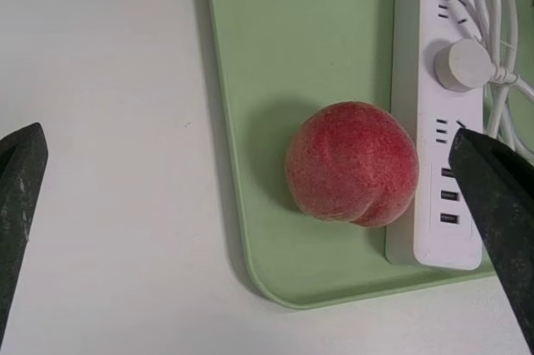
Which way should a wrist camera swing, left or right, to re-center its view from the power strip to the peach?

left

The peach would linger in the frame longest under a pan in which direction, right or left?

right

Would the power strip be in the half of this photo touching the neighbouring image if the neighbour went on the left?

no

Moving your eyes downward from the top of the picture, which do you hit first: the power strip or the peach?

the peach

